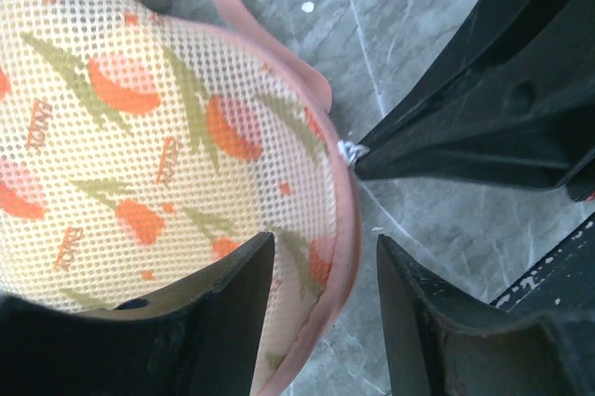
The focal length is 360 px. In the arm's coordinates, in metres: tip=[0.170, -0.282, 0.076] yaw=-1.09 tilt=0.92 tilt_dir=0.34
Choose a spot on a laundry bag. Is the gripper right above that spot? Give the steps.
Laundry bag: at (166, 155)
Going straight down, the gripper lands at: (324, 241)
Offset right in the image ≈ -0.067 m
Offset up in the image ≈ 0.036 m
Image right, in the arm's axes = (cos(yaw), sin(yaw)) = (cos(-1.09), sin(-1.09)) = (0.462, -0.887)
Image up, in the arm's axes = (-sin(yaw), cos(yaw)) = (0.887, 0.462)
Move = offset right × image right + offset up × image up = -0.067 × (0.462, -0.887) + 0.036 × (0.887, 0.462) = (0.001, 0.076) m
Goal = tip + move = (0.170, -0.282) + (0.001, 0.076) = (0.171, -0.206) m
Length of the move = √(0.001² + 0.076²) = 0.076 m
Lined up (within 0.02 m)? 0.076 ≥ 0.02, so no
